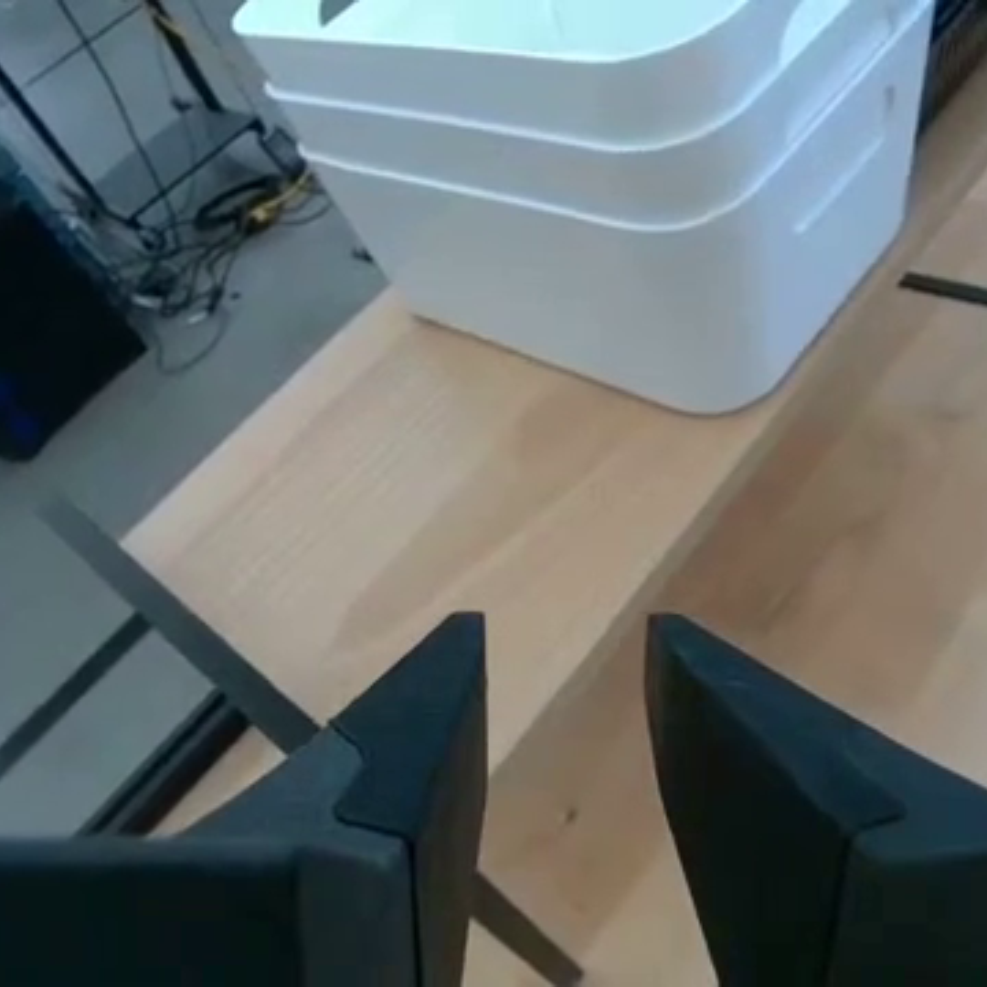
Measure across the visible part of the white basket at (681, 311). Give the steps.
Physical span ≈ 18.9 cm
Edge pixels: (414, 310), (907, 190)
Apparent span = √((907 − 414)² + (310 − 190)²) = 507 px
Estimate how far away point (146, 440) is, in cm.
216.3
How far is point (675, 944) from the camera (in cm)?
33.3
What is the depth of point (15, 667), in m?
1.833
